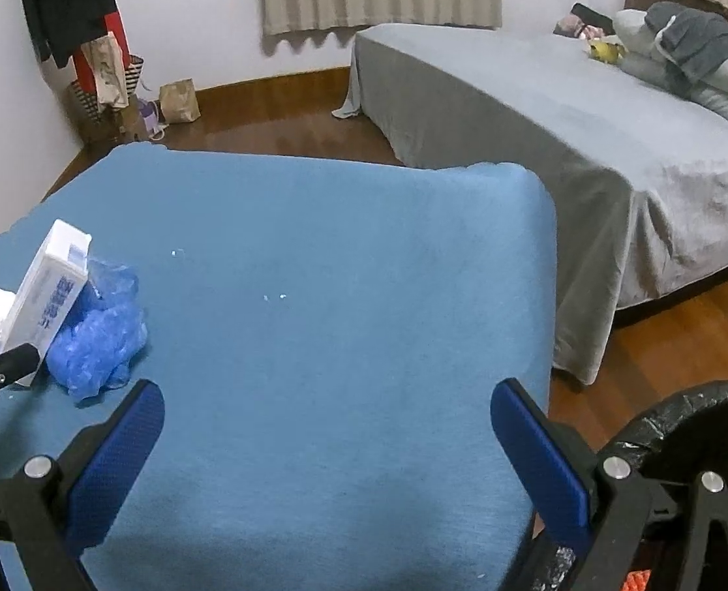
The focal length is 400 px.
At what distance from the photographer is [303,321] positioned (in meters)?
0.252

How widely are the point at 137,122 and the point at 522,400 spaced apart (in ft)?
7.308

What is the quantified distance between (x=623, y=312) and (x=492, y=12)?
2.262 metres

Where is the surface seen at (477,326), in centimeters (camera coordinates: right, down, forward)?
(7.2, 2.0, 24.6)

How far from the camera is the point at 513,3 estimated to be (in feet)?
6.840

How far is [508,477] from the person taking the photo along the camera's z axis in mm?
174

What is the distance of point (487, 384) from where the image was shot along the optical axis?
0.215 meters

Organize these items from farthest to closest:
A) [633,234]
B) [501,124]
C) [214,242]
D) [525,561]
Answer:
1. [501,124]
2. [633,234]
3. [214,242]
4. [525,561]

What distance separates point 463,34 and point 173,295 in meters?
1.802

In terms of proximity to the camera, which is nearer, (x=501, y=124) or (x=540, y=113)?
(x=540, y=113)

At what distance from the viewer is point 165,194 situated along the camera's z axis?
38.5 cm

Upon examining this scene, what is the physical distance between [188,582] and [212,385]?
4.52 inches

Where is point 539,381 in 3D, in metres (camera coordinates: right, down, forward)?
(0.107, 0.052, 0.221)

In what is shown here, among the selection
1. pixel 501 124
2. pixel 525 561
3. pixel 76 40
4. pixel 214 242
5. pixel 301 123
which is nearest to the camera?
pixel 525 561

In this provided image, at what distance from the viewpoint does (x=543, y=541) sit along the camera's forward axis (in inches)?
5.44

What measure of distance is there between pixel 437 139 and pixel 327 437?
118.1 centimetres

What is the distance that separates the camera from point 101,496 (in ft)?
0.206

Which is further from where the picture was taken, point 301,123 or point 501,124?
point 301,123

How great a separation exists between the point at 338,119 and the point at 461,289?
6.239ft

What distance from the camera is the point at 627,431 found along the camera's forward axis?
0.165 m

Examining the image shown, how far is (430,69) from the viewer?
111.3 centimetres

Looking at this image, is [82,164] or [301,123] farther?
[301,123]

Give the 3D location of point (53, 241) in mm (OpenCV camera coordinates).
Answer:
(-186, -31, 186)
